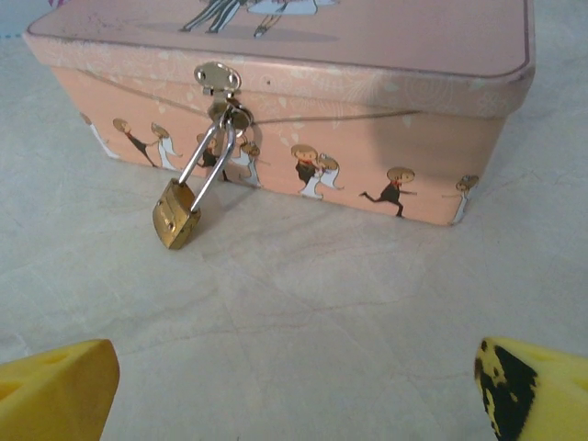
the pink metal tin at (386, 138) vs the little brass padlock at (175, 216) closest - the pink metal tin
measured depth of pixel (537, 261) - 17.0 centimeters
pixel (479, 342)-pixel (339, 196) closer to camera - pixel (479, 342)
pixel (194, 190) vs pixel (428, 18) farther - pixel (194, 190)
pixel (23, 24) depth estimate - 41.3 centimeters
